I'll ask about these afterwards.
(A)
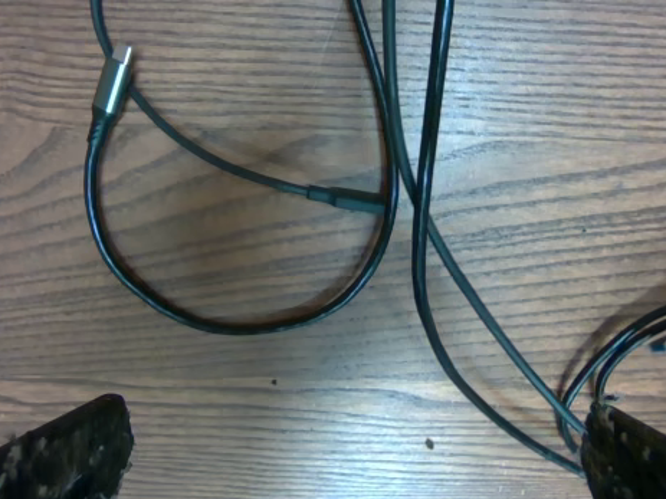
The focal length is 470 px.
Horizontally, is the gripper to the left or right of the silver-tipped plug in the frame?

right

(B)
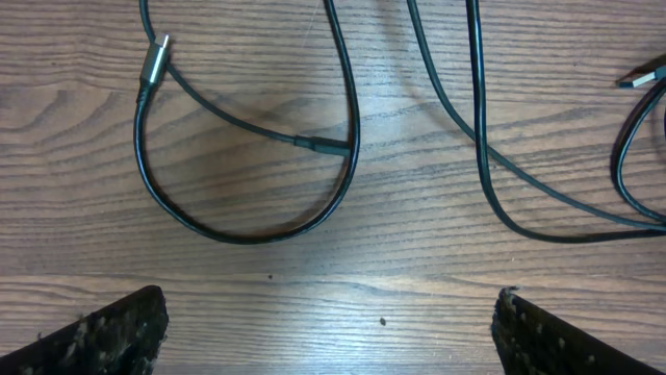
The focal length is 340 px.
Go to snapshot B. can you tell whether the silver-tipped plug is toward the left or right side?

left

